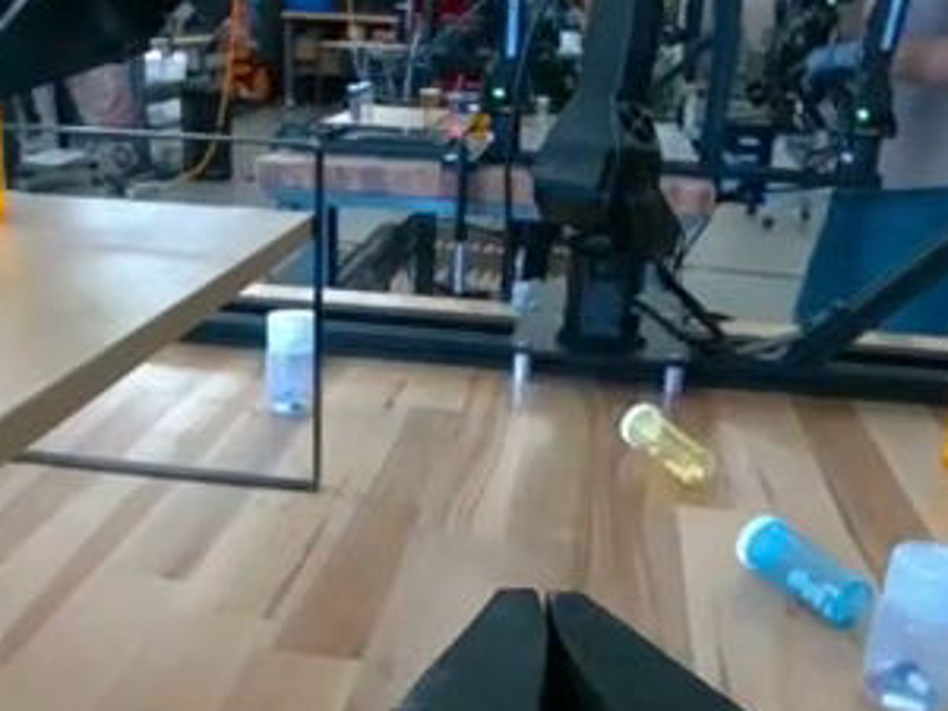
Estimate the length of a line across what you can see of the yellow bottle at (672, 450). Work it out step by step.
True size ≈ 6.4 cm
Edges: (628, 415), (710, 480)
Size in pixels = √((710 - 628)² + (480 - 415)²) = 105 px
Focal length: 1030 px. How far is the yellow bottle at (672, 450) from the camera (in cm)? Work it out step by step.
Depth = focal length × true size / size in pixels = 1030 × 6.4 / 105 = 62.8 cm
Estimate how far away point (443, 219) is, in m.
1.718
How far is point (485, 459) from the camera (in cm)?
60.0
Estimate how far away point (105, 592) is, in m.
0.450
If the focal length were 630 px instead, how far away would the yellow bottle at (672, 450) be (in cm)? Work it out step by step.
Depth = focal length × true size / size in pixels = 630 × 6.4 / 105 = 38.4 cm
